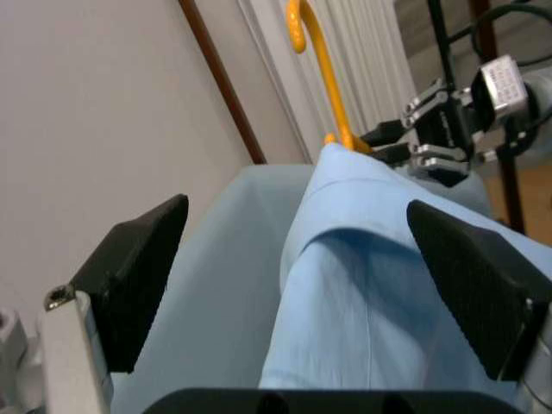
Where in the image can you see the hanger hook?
(323, 63)

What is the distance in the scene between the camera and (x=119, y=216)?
2.211 feet

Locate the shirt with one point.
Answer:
(362, 285)

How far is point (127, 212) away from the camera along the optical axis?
690mm

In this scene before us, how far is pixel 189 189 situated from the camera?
2.789ft
